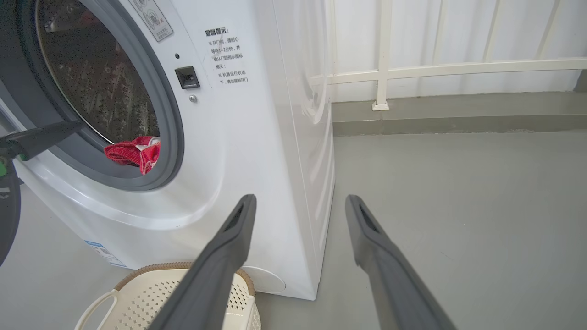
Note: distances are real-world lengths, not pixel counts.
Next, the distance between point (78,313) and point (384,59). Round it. My estimate is 119 centimetres.
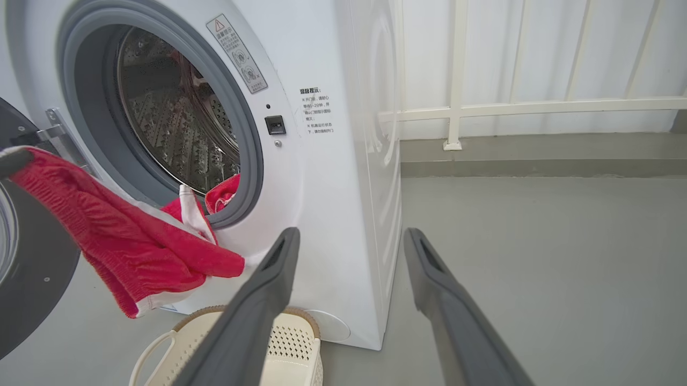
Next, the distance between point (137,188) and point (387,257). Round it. My estimate is 46 centimetres.
